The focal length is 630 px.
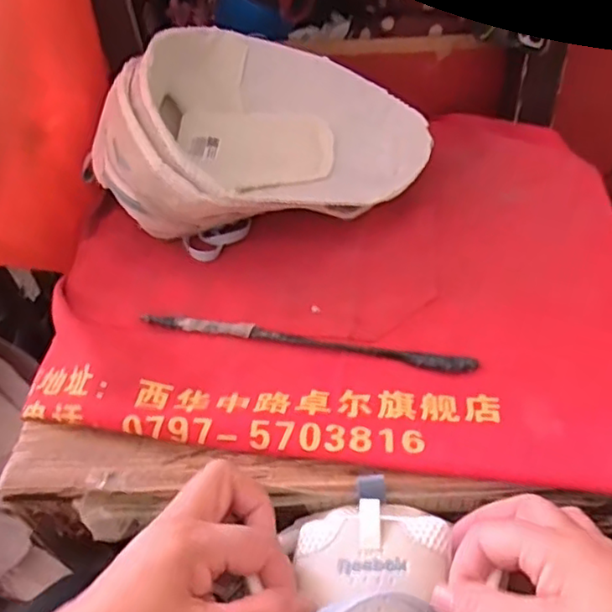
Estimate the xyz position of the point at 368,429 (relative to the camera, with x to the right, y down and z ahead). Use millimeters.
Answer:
(38, 75, 382)

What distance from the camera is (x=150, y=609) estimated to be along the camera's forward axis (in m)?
0.27

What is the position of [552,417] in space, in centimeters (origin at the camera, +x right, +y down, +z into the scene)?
(14.8, 6.7, 38.1)

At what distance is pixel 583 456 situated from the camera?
0.36 metres

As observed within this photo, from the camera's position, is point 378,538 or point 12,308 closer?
point 378,538

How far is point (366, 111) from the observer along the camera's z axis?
0.52 m

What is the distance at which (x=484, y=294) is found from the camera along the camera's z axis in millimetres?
451

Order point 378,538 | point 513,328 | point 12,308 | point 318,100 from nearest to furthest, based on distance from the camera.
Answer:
point 378,538 → point 513,328 → point 318,100 → point 12,308

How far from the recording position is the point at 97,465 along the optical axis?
15.55 inches

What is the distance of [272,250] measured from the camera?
0.50m

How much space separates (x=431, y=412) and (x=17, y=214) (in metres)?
0.38

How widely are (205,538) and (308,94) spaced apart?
37.1 cm

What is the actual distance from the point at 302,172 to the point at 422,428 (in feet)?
0.76

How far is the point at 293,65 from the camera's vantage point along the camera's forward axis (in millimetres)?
528

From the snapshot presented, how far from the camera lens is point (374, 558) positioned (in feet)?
1.04

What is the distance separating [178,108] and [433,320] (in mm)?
282

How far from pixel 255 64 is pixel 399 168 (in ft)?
0.50

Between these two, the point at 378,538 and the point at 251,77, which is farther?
the point at 251,77

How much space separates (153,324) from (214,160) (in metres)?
0.14

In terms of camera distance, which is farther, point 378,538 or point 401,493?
point 401,493

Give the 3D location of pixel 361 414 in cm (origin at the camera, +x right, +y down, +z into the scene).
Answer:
(3.5, 6.8, 39.4)

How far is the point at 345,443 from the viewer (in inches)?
14.74

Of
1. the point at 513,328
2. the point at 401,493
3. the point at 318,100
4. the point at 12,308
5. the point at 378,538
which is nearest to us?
the point at 378,538
